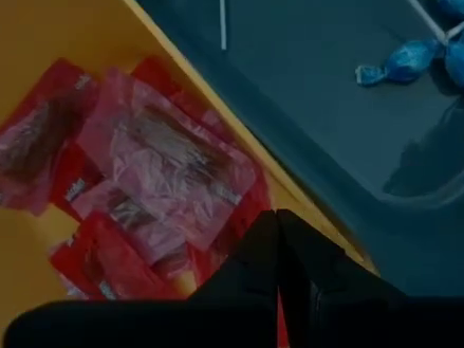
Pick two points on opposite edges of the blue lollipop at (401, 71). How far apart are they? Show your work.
Actual size ≈ 1.9 cm
Endpoints: (393, 53), (407, 82)
Size in pixels = √((407 - 393)² + (82 - 53)²) = 32 px
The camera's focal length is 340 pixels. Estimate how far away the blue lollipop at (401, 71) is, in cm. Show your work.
Distance from the camera = focal length × actual size / size in pixels = 340 × 1.9 / 32 = 20.2 cm
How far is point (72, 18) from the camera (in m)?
0.191
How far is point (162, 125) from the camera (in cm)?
21.2
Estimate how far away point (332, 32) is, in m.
0.210
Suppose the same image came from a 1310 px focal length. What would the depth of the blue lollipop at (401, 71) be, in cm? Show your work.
Distance from the camera = focal length × actual size / size in pixels = 1310 × 1.9 / 32 = 77.8 cm
